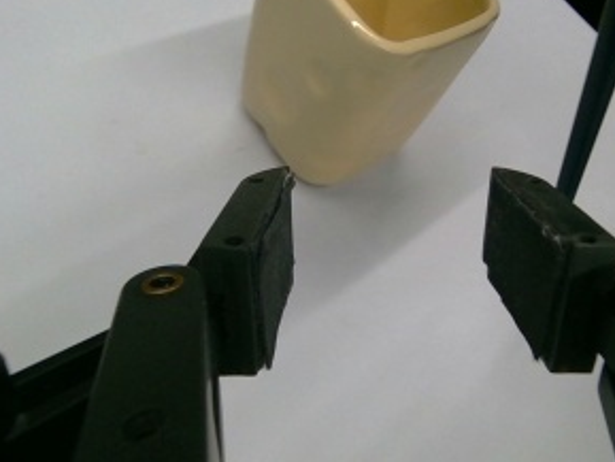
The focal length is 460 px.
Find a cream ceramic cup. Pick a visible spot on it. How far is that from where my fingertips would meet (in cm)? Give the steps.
Where the fingertips would meet: at (382, 186), depth ≈ 10.8 cm
Cream ceramic cup: at (337, 94), depth ≈ 19.3 cm
Forward = object depth − fingertip depth = 19.3 − 10.8 = 8.5 cm
Right of the fingertips ≈ -1.5 cm
Down from the fingertips ≈ -4.2 cm
Distance = √(forward² + right² + down²) = √(8.5² + (-1.5)² + (-4.2)²) = 9.6 cm
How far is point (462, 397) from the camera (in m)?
0.235
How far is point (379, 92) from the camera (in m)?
0.186
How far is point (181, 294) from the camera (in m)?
0.071
